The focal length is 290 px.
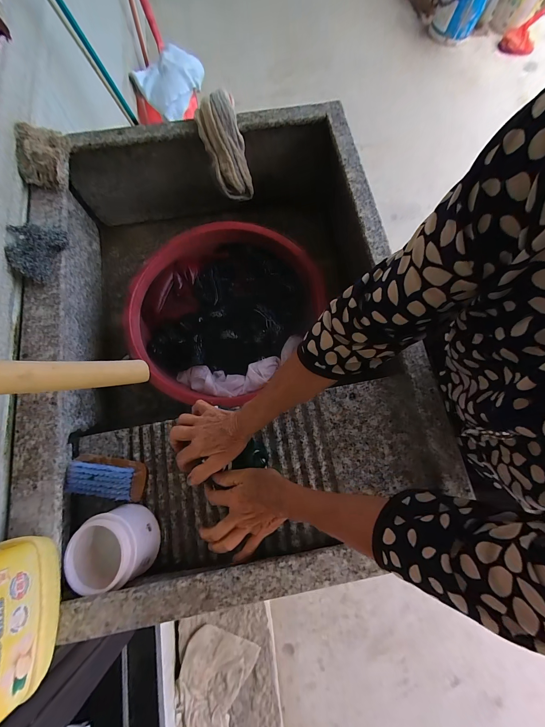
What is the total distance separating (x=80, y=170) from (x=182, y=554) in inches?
28.75

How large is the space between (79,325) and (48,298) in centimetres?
12.5

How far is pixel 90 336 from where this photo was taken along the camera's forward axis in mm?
597

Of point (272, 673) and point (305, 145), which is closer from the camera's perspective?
point (305, 145)

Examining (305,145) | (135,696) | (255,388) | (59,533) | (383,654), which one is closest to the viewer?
(59,533)

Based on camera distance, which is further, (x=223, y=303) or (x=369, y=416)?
(x=223, y=303)

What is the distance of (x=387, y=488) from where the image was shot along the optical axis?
0.409 meters

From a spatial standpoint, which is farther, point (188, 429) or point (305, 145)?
point (305, 145)

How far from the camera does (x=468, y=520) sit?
246mm

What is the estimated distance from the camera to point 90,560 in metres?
0.397

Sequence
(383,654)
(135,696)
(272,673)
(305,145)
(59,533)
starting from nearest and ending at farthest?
(59,533)
(305,145)
(135,696)
(272,673)
(383,654)

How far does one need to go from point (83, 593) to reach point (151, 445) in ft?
0.643

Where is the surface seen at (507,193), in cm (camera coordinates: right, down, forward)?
(14.0, -10.1, 17.5)

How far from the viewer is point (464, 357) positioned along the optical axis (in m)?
0.271

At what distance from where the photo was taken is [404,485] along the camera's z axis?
408 mm

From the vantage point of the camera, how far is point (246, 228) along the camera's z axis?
1.945ft

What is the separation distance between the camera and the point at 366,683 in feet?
2.998

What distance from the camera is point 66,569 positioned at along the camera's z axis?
361mm

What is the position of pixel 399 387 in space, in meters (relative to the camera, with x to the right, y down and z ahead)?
(0.193, 0.036, 0.443)

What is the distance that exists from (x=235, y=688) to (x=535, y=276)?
1.191m

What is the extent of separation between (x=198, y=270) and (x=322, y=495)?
46.9cm

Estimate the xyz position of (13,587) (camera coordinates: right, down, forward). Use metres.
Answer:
(-0.251, 0.217, 0.277)

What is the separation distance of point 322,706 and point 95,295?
1329 mm
